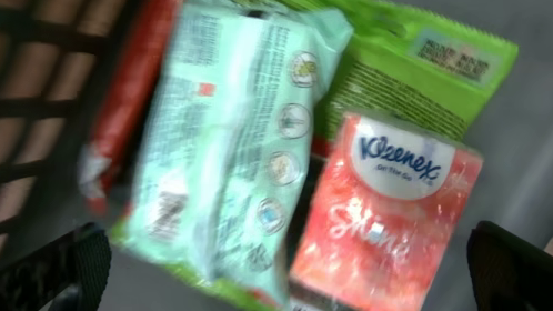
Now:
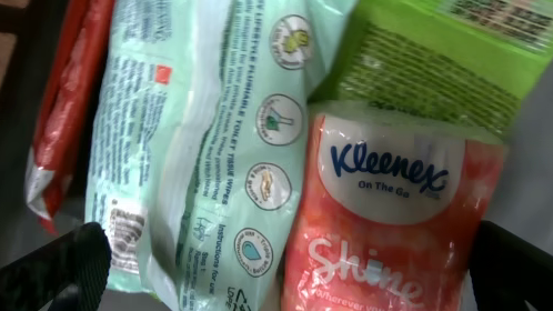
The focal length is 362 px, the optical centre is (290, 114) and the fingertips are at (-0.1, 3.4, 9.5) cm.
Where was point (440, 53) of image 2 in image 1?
[407, 85]
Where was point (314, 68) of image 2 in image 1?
[319, 87]
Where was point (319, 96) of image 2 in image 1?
[319, 107]
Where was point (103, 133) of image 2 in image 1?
[155, 132]
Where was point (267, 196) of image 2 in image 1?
[283, 174]
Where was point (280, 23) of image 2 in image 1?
[297, 57]
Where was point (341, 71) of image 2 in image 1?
[333, 93]
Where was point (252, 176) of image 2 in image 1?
[273, 160]
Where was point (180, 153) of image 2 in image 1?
[219, 145]
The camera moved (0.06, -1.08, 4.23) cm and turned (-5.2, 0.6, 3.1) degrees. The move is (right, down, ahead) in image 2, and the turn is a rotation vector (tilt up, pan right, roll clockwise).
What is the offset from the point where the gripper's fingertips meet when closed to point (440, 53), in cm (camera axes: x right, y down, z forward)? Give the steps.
Match in image 1: (407, 85)
Lens distortion: small
Without the rotation = (407, 85) rotated by (5.2, -0.6, -3.1) degrees = (402, 45)
Shift in x = 402 - 440 = -38 px
Pixels from centre = 402 - 290 = 112 px
Depth = (focal length · move right - pixels from centre · move ahead) / shift = (362 · 0.06 - 112 · 4.23) / (-38) = (21.72 - 473.76) / (-38) = -452.04 / (-38) = 11.9 cm
Right of the camera = (x - centre x) · depth / focal length = (440 - 290) · 11.9 / 362 = 4.9 cm
Down from the camera = (y - centre y) · depth / focal length = (53 - 114) · 11.9 / 362 = -2.0 cm
Offset = (right, down, depth) - fingertips = (4.9, -2.0, 11.9) - (-0.1, 3.4, 9.5) = (5.0, -5.4, 2.4) cm
If I closed now, would that point be between the fingertips? no
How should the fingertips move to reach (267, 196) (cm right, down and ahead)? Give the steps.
Match in image 1: (283, 174)
Lens distortion: small
Without the rotation = (283, 174) rotated by (5.2, -0.6, -3.1) degrees = (282, 141)
Shift in y = 141 - 196 = -55 px
Pixels from centre = 141 - 114 = 27 px
Depth = (focal length · move down - pixels from centre · move ahead) / shift = (362 · (-1.08) - 27 · 4.23) / (-55) = (-390.96 - 114.21) / (-55) = -505.17 / (-55) = 9.2 cm
Right of the camera = (x - centre x) · depth / focal length = (267 - 290) · 9.2 / 362 = -0.6 cm
Down from the camera = (y - centre y) · depth / focal length = (196 - 114) · 9.2 / 362 = 2.1 cm
Offset = (right, down, depth) - fingertips = (-0.6, 2.1, 9.2) - (-0.1, 3.4, 9.5) = (-0.5, -1.3, -0.3) cm
If I closed now, would that point be between the fingertips? maybe
